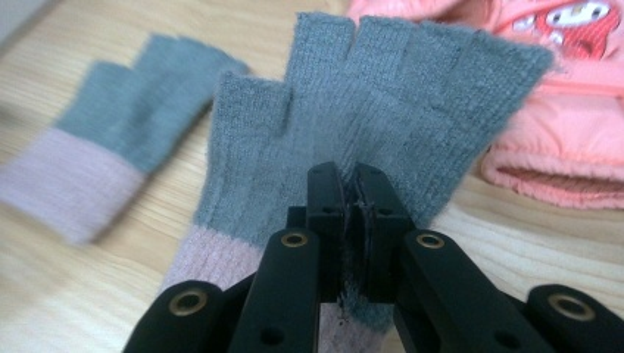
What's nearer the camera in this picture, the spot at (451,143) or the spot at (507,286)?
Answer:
The spot at (451,143) is closer.
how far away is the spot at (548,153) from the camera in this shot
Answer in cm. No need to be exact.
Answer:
Maybe 15 cm.
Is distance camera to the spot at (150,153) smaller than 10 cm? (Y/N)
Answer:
N.
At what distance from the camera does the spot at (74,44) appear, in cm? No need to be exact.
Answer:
About 26 cm.
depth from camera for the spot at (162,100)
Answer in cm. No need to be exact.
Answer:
It's about 22 cm away.
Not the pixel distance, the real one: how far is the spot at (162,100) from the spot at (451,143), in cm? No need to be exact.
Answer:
About 19 cm.
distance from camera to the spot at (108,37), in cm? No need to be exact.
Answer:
26 cm from the camera.
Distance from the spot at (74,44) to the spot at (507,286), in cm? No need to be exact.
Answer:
It's about 35 cm.
